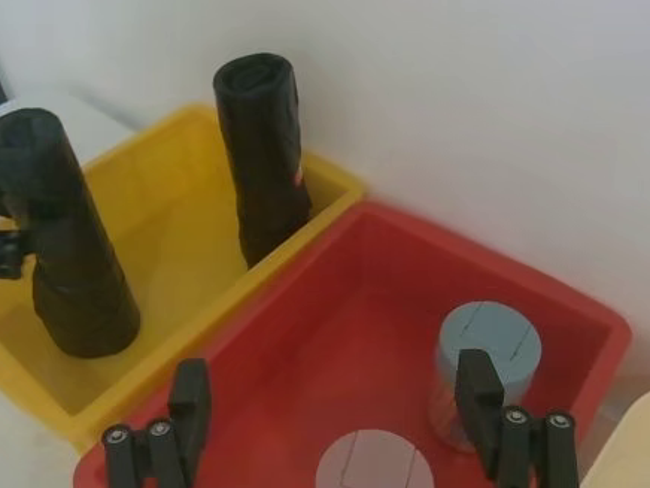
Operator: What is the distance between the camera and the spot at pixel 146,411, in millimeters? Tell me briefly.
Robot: Around 285 mm.
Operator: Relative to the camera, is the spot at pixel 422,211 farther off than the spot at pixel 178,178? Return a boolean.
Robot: false
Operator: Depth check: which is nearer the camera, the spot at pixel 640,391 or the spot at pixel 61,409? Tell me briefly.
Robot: Going with the spot at pixel 61,409.
